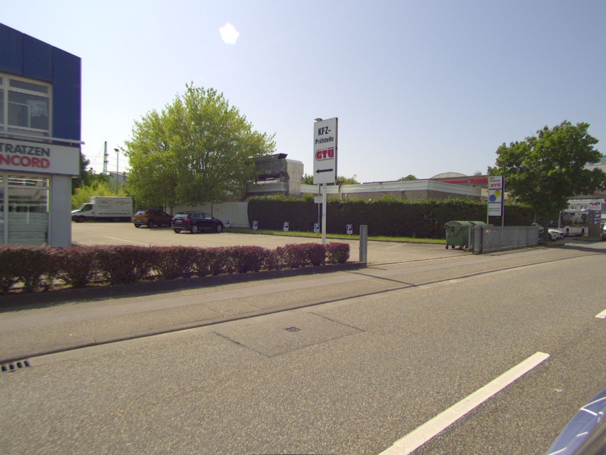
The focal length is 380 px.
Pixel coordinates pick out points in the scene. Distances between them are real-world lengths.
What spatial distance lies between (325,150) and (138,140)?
98.8 ft

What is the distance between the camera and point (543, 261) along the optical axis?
51.9ft

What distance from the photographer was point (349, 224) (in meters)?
26.6

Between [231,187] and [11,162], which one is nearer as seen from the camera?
[11,162]

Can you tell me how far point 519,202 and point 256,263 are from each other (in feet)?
72.9

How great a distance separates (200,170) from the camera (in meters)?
32.8

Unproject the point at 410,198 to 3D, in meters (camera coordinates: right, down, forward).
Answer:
(7.89, -2.03, 27.89)

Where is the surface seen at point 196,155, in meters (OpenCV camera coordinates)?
(-8.94, -5.84, 31.23)

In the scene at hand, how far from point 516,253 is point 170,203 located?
26.8 metres

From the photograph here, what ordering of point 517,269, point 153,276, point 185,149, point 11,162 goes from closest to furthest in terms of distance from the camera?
point 153,276
point 11,162
point 517,269
point 185,149

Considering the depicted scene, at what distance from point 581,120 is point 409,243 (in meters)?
14.1

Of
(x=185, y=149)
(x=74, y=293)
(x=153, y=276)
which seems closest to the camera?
(x=74, y=293)

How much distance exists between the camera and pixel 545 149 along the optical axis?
24.8 m

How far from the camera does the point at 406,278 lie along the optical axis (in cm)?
997

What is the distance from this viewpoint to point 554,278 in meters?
11.1

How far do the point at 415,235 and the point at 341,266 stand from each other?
17.9 meters

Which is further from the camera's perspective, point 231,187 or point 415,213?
point 231,187

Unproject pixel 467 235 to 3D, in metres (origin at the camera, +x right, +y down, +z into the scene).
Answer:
(8.52, 0.39, 19.78)

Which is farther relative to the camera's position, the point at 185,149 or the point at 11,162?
the point at 185,149

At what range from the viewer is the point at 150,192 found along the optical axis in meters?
32.1

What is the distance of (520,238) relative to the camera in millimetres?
21832

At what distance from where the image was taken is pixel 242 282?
8224 millimetres

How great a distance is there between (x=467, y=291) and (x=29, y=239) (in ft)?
43.7
